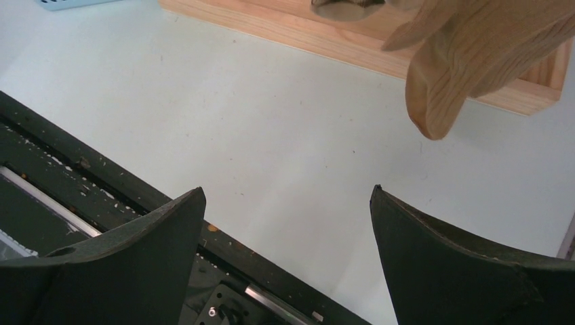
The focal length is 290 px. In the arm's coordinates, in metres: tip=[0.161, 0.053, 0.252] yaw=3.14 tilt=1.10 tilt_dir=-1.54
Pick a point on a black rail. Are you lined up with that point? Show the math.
Black rail: at (81, 176)
Where the gripper would land if it went straight down: (299, 213)
Offset right in the picture ≈ -0.314 m
Offset up in the picture ≈ 0.052 m
Picture right, in the arm's axes = (cos(yaw), sin(yaw)) = (cos(3.14), sin(3.14)) = (-1.000, 0.002)
Picture up, in the arm's axes = (-sin(yaw), cos(yaw)) = (-0.002, -1.000)
Move = offset right × picture right + offset up × picture up = -0.314 × (-1.000, 0.002) + 0.052 × (-0.002, -1.000) = (0.314, -0.053) m
Target = tip + move = (0.161, 0.053) + (0.314, -0.053) = (0.475, 0.000) m
Distance to move = √(0.314² + (-0.053)²) = 0.318 m
Lined up (within 0.02 m)? 0.318 ≥ 0.02, so no
